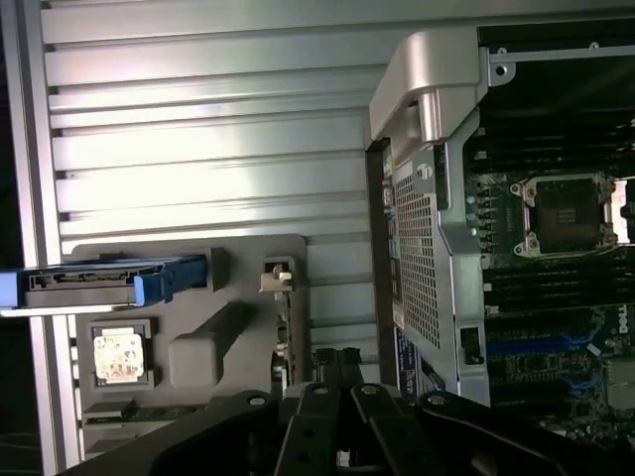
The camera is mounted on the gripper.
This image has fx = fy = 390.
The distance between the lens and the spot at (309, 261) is 14.7 inches.
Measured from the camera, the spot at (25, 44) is 14.5 inches away.
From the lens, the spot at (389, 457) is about 2.9 inches away.
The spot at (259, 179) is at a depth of 14.6 inches.
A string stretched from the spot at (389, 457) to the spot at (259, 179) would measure 12.6 inches.
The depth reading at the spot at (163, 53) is 14.4 inches.
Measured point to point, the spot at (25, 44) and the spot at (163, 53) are 5.2 inches apart.
